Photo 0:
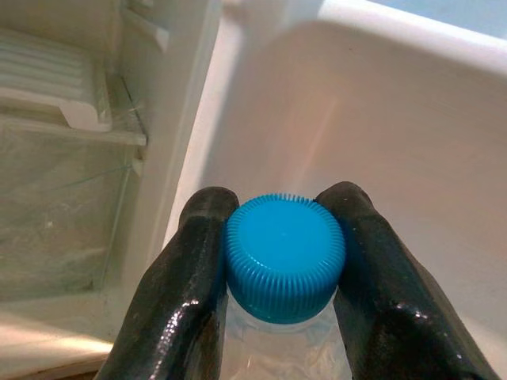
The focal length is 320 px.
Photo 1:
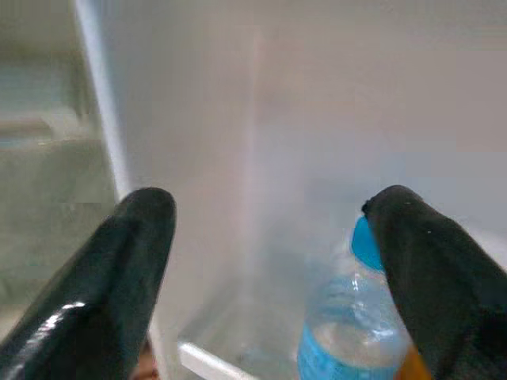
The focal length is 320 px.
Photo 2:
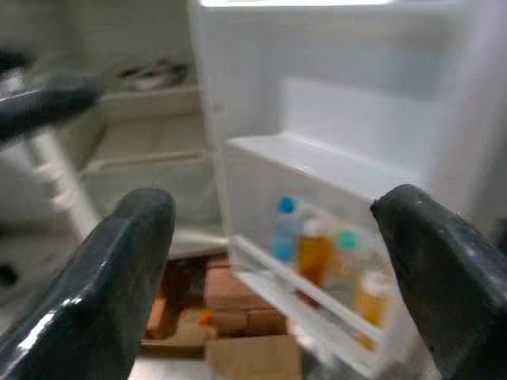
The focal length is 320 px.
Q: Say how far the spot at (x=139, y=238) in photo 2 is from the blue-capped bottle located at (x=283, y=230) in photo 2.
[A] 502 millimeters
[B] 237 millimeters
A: A
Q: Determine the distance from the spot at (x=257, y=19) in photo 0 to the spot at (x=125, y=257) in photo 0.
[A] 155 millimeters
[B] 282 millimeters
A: B
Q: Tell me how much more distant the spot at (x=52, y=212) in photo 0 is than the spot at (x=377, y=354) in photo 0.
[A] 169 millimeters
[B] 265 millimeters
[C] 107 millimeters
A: B
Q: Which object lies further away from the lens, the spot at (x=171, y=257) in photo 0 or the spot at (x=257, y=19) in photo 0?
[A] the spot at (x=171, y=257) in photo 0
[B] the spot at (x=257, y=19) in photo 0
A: B
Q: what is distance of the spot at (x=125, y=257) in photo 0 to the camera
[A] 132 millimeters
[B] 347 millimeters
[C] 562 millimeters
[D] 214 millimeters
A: B
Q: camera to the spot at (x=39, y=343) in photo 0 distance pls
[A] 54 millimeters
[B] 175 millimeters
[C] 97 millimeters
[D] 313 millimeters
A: D
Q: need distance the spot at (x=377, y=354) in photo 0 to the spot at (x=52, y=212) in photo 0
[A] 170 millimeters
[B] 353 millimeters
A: B
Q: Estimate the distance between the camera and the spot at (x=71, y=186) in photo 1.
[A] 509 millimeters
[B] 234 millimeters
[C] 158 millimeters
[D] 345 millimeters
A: D
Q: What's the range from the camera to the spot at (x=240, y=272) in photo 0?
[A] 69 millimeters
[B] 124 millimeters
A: A
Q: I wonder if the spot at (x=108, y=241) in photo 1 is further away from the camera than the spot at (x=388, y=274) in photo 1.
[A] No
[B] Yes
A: A
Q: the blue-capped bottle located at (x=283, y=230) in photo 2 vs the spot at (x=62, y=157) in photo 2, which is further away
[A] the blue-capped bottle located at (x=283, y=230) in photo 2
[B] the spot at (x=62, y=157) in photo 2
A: B
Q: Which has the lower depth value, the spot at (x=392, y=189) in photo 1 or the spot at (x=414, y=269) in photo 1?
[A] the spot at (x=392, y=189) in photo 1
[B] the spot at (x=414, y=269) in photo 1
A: B
